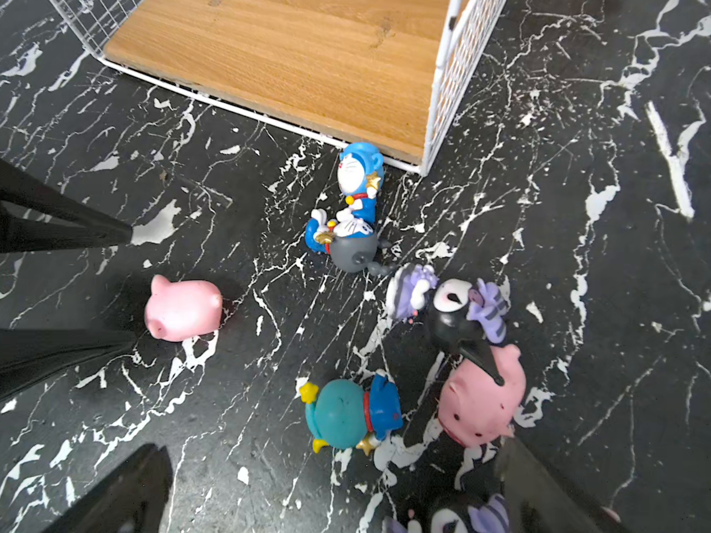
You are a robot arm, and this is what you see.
Prompt: What's the camera depth reading for the nearby pig at pixel x=481, y=403? Reply in plain English.
Response: Its depth is about 164 mm.

Prompt: which of pixel x=1, y=170 and pixel x=173, y=244 does the camera see from farther away
Reply in plain English.
Response: Pixel x=173, y=244, I'd say.

Prompt: Pixel x=79, y=212 nearer to the lens than pixel x=31, y=134? Answer yes or no.
Response: yes

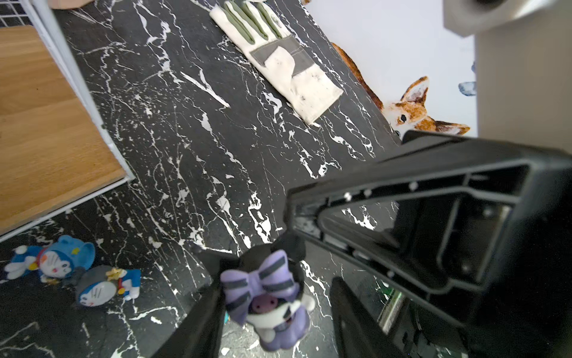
Prompt: What's the camera depth reading for pixel x=350, y=84? Reply in plain English.
Response: Its depth is about 465 mm.

Prompt: which of pixel x=235, y=184 and pixel x=83, y=270 does the camera see from farther away
Reply in plain English.
Response: Pixel x=235, y=184, I'd say.

Prompt: Pixel x=158, y=266 nearer to the lens than pixel x=421, y=98? Answer yes or no.
Response: yes

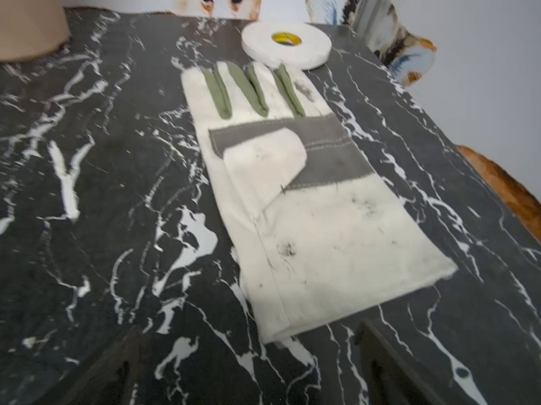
Prompt: What's the camera depth reading for the white-and-grey work glove at pixel x=304, y=210? Reply in plain English.
Response: Its depth is about 170 mm.

Prompt: which of the white tape roll at pixel x=286, y=45 and pixel x=281, y=305 does the camera see from farther away
Reply in plain English.
Response: The white tape roll at pixel x=286, y=45, I'd say.

Prompt: Pixel x=59, y=230 nearer to the lens than pixel x=514, y=60? Answer yes or no.
Response: yes

